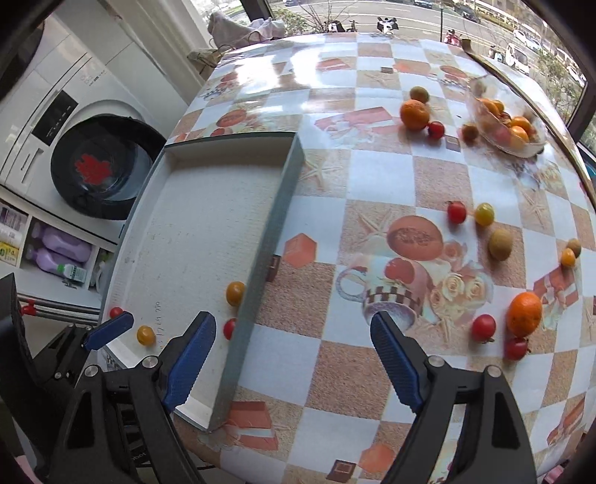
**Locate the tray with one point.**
(209, 223)

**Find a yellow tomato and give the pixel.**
(484, 214)

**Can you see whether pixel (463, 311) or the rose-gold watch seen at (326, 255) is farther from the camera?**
I can't see the rose-gold watch here.

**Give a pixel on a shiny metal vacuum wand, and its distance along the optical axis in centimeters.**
This photo doesn't show any shiny metal vacuum wand.

